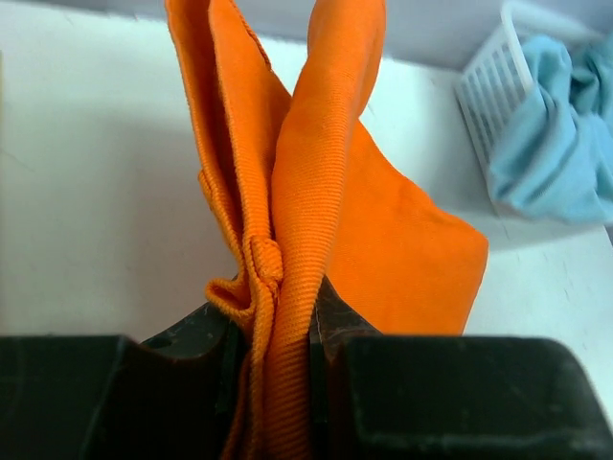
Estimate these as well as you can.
direct distance the surface at [148, 292]–the surface at [161, 26] ... 21.8 centimeters.
direct distance the surface at [563, 126]–the surface at [81, 281] ... 41.1 centimeters.
direct distance the surface at [262, 294]–the surface at [206, 97] ... 6.7 centimeters.
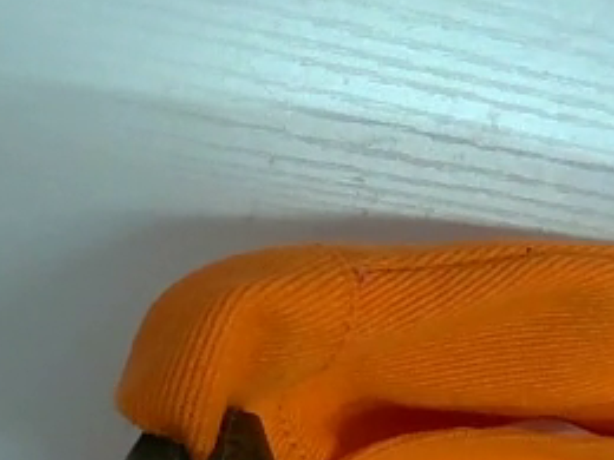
direct distance the surface at [350, 215]–the surface at [79, 244] ... 5.6 centimeters.
direct distance the surface at [513, 74]–the surface at [147, 430] ... 11.2 centimeters.
direct distance the surface at [36, 53]–the surface at [397, 76] ... 7.1 centimeters.
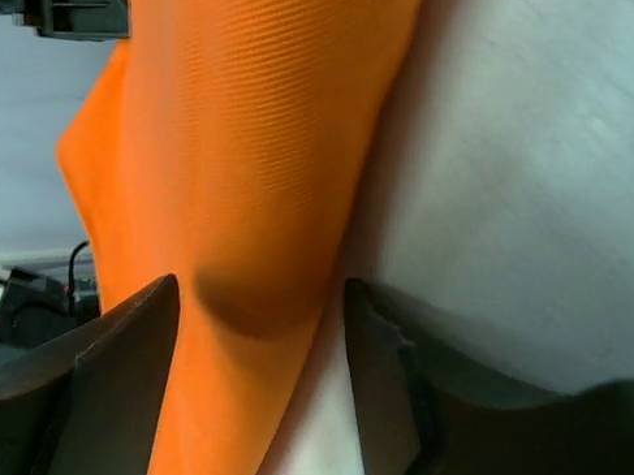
direct distance the surface at [223, 378]–the surface at [263, 312] ... 3.1 centimeters.
direct distance the surface at [599, 83]–the surface at [352, 428] ... 11.5 centimeters.
direct distance the surface at [340, 254]–the surface at [471, 70] ... 7.0 centimeters.
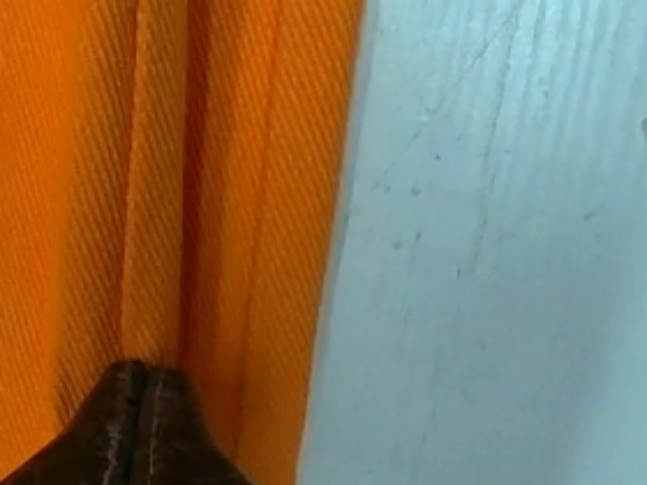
direct distance the surface at [454, 54]–the surface at [33, 146] ... 6.9 centimeters.
direct distance the surface at [421, 469]–the surface at [407, 84] ... 7.0 centimeters.
direct distance the surface at [130, 125]–the surface at [190, 197] ... 1.6 centimeters.
